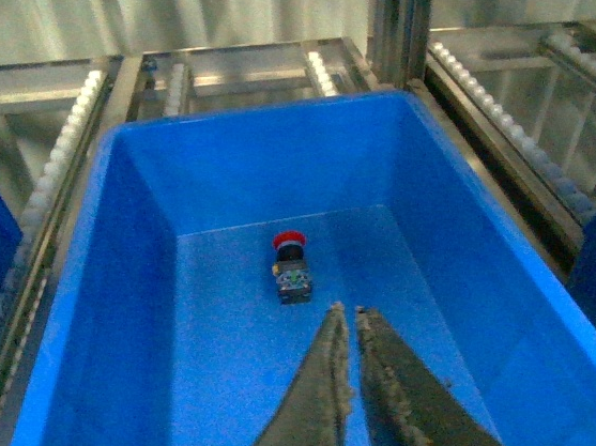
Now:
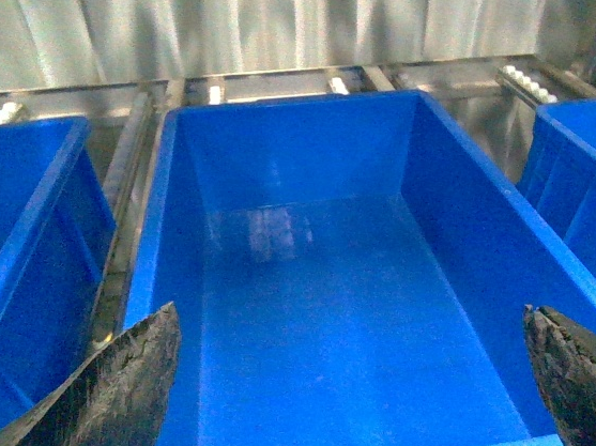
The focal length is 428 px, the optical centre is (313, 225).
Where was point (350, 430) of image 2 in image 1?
out of view
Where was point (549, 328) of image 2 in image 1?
on the gripper
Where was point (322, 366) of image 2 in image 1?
hidden
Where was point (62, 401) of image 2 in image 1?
on the gripper
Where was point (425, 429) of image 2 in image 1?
out of view
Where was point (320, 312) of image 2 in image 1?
hidden
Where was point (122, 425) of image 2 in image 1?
on the gripper
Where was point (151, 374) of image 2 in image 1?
on the gripper
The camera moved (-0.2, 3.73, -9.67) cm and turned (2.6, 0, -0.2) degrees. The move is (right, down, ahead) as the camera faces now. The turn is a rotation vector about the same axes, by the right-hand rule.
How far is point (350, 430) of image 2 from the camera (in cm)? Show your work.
In image 1: out of view, so can't triangulate
Depth ≈ 40.8 cm
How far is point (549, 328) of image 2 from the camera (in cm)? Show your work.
In image 1: it moves with the camera, so can't triangulate
Depth ≈ 8.9 cm
